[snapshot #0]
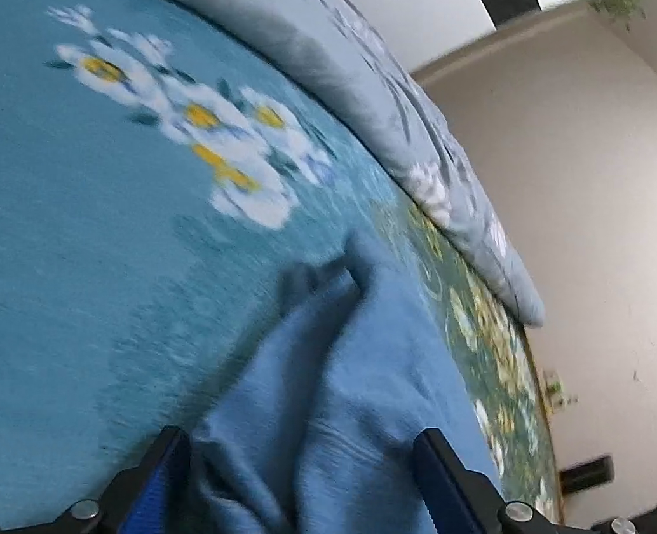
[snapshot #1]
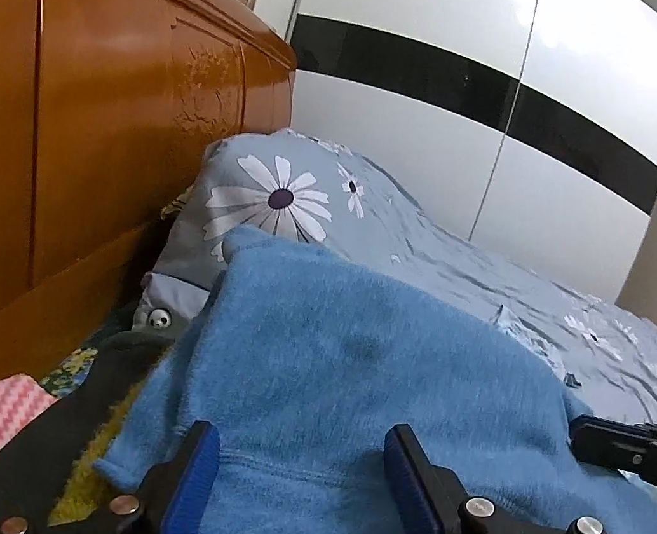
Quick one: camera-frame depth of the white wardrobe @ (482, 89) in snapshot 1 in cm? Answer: 162.0 cm
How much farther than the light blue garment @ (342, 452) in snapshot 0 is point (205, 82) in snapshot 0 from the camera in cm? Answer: 12.7 cm
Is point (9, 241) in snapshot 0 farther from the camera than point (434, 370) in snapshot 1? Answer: no
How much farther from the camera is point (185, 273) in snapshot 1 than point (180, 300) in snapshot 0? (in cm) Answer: 40.1 cm
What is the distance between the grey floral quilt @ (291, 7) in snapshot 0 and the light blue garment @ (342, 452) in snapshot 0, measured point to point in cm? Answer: 37.9 cm
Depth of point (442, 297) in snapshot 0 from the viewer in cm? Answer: 43.9 cm
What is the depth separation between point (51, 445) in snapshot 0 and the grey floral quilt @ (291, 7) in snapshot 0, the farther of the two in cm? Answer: 24.2 cm
